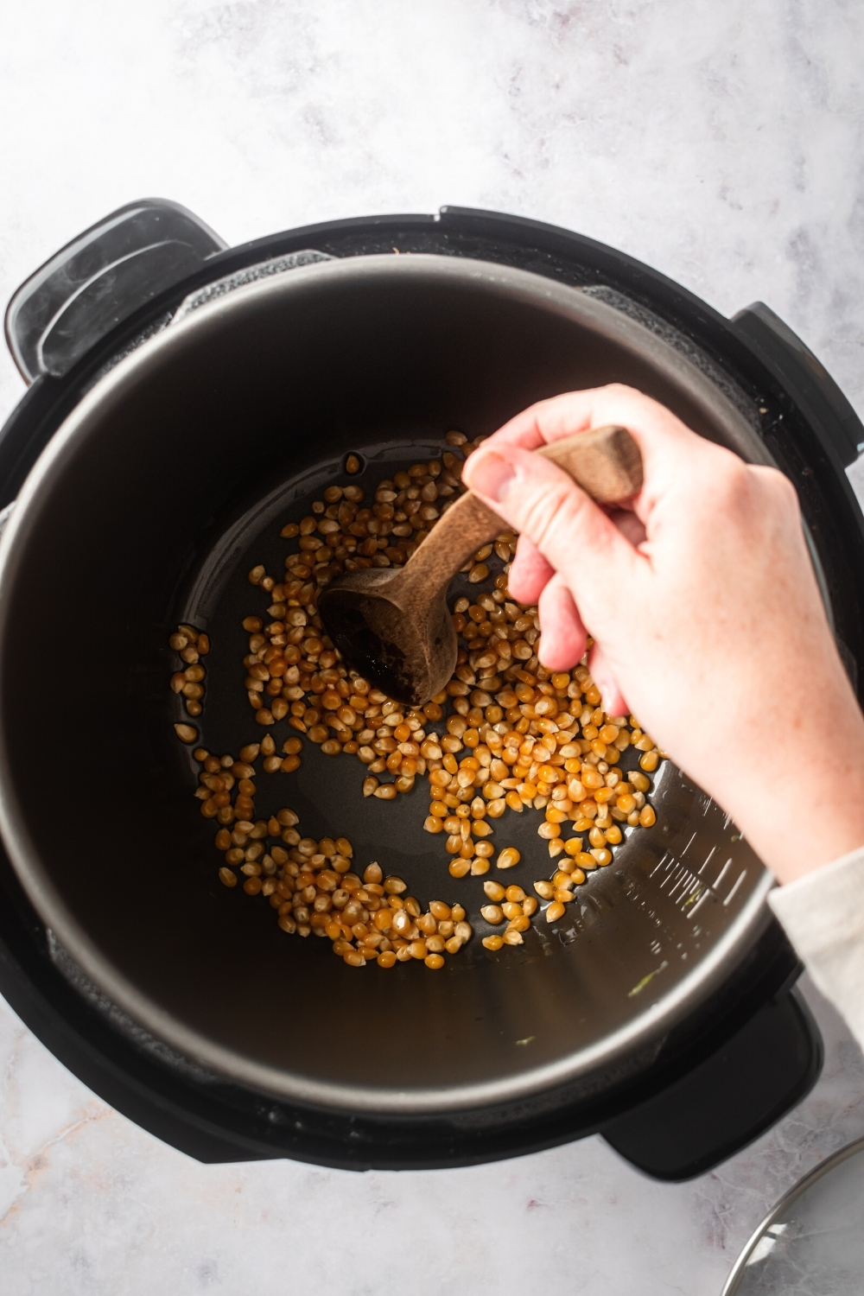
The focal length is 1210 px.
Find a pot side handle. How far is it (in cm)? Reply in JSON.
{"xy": [724, 1096], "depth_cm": 38.1}
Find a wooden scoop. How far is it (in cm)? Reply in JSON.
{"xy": [417, 590], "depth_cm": 41.7}
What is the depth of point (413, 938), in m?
0.460
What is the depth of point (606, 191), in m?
0.495
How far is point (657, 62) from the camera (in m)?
0.500
